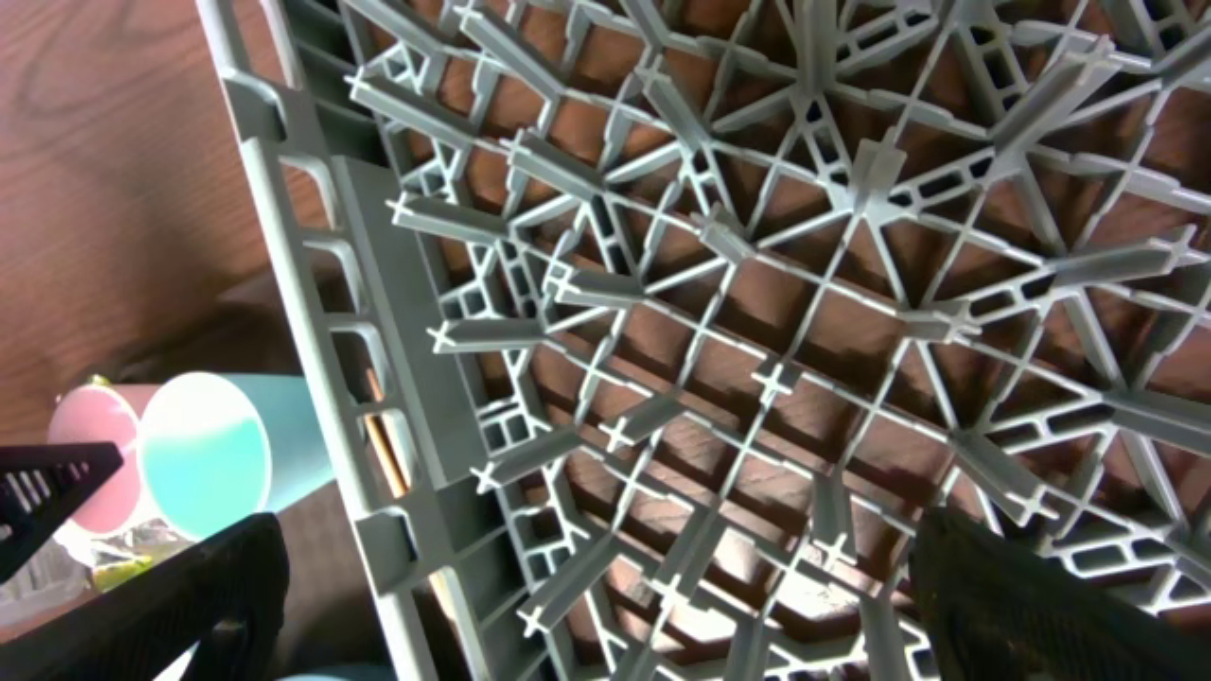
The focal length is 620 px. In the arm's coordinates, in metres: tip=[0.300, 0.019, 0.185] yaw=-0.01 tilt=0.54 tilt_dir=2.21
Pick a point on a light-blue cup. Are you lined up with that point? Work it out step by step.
Light-blue cup: pixel (233, 454)
Where the gripper would land: (748, 415)
Error right in the image: about -0.252 m
Error up in the image: about -0.029 m
Image right, in the arm's axes = (cos(yaw), sin(yaw)) = (cos(-0.01), sin(-0.01)) = (1.000, -0.010)
Image up, in the arm's axes = (-sin(yaw), cos(yaw)) = (0.010, 1.000)
Move = error right * image right + error up * image up = -0.252 * (1.000, -0.010) + (-0.029) * (0.010, 1.000) = (-0.252, -0.026) m
New position = tip + move = (0.300, 0.019) + (-0.252, -0.026) = (0.048, -0.007) m
Length of the move = sqrt((-0.252)^2 + (-0.026)^2) = 0.253 m
Lined up (within 0.02 m)? 0.253 >= 0.02, so no
